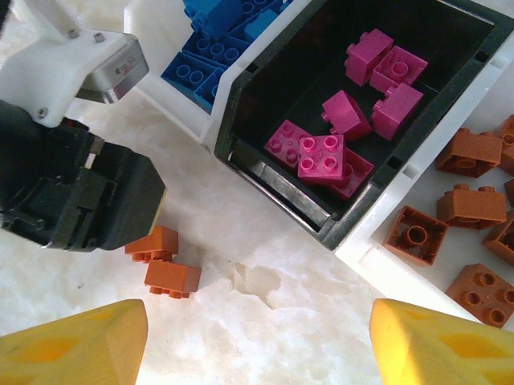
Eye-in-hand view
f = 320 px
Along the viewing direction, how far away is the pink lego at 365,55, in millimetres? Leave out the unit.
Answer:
254
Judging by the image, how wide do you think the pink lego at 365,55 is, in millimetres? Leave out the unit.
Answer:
28
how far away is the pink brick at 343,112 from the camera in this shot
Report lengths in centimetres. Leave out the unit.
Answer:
24.0
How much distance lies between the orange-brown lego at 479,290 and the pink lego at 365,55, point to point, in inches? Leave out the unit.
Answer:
7.5
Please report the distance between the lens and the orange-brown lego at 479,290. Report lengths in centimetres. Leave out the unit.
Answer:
20.6
